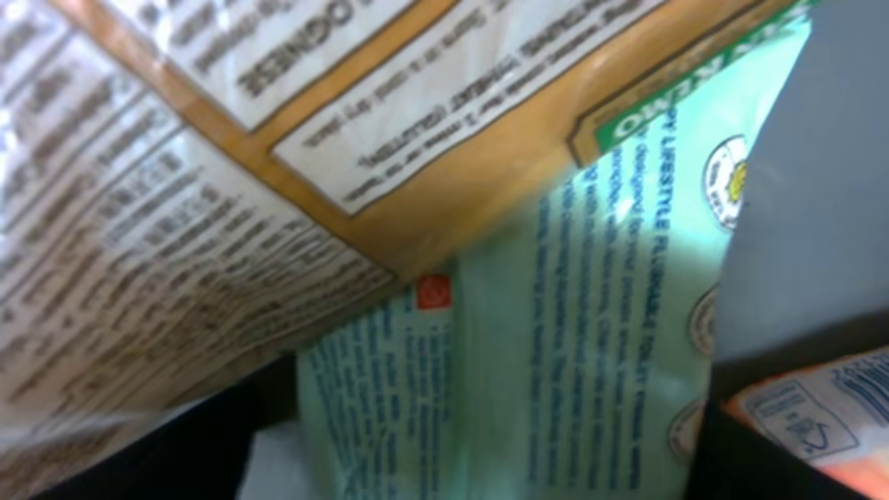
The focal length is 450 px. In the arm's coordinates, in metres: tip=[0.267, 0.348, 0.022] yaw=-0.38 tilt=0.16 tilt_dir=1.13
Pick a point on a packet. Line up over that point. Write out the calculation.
Packet: pixel (510, 386)
Going straight down, the gripper lands at: (442, 411)
Offset right in the picture ≈ 0.009 m
Offset up in the picture ≈ 0.023 m
Picture right, in the arm's axes = (cos(yaw), sin(yaw)) = (cos(-0.38), sin(-0.38)) = (0.929, -0.371)
Picture up, in the arm's axes = (-sin(yaw), cos(yaw)) = (0.371, 0.929)
Move = offset right · picture right + offset up · picture up = 0.009 · (0.929, -0.371) + 0.023 · (0.371, 0.929) = (0.017, 0.018) m
Target = tip + move = (0.267, 0.348) + (0.017, 0.018) = (0.284, 0.366) m
Distance to move = √(0.017² + 0.018²) = 0.025 m
Already lined up (within 0.02 m)? 0.025 ≥ 0.02, so no
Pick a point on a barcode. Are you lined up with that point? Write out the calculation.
Barcode: pixel (863, 375)
Going straight down, the gripper lands at: (442, 411)
Offset right in the picture ≈ 0.077 m
Offset up in the picture ≈ 0.016 m
Picture right, in the arm's axes = (cos(yaw), sin(yaw)) = (cos(-0.38), sin(-0.38)) = (0.929, -0.371)
Picture up, in the arm's axes = (-sin(yaw), cos(yaw)) = (0.371, 0.929)
Move = offset right · picture right + offset up · picture up = 0.077 · (0.929, -0.371) + 0.016 · (0.371, 0.929) = (0.077, -0.014) m
Target = tip + move = (0.267, 0.348) + (0.077, -0.014) = (0.344, 0.334) m
Distance to move = √(0.077² + (-0.014)²) = 0.078 m
Lined up (within 0.02 m)? 0.078 ≥ 0.02, so no
